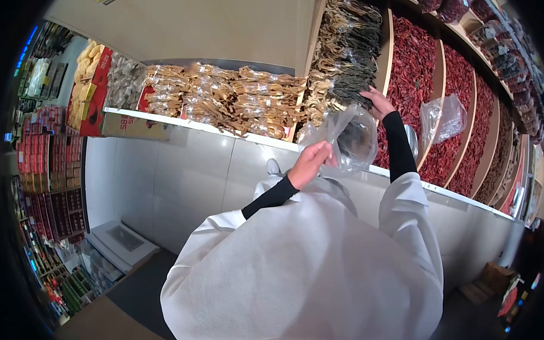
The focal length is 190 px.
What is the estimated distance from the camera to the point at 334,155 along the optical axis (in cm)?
38.2

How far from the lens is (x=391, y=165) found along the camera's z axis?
0.403 m

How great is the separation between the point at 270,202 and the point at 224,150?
1.229 m

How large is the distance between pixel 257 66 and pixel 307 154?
0.341m

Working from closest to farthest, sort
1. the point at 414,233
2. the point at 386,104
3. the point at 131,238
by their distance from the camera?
the point at 414,233 < the point at 386,104 < the point at 131,238

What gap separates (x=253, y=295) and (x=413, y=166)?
0.440 meters

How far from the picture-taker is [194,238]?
35.6 centimetres

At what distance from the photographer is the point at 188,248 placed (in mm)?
315

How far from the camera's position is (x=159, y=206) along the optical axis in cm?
176.3

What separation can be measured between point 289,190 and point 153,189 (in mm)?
1889

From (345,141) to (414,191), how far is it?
337mm

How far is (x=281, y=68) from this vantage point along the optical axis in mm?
505

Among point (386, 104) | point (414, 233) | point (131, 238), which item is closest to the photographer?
point (414, 233)

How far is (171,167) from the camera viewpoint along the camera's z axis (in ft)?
5.517

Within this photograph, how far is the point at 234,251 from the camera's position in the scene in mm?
262

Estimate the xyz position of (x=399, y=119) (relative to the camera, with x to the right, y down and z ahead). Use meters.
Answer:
(0.339, -0.135, 0.393)

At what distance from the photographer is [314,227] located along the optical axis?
301 millimetres

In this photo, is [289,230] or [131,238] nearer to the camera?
[289,230]

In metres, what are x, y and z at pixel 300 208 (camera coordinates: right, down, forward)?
(0.060, 0.081, 0.384)

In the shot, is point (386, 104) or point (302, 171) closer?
point (302, 171)

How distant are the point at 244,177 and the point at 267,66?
1215mm

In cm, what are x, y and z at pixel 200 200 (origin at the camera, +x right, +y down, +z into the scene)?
(-69.8, 30.0, 169.5)

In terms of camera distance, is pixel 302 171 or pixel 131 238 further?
pixel 131 238
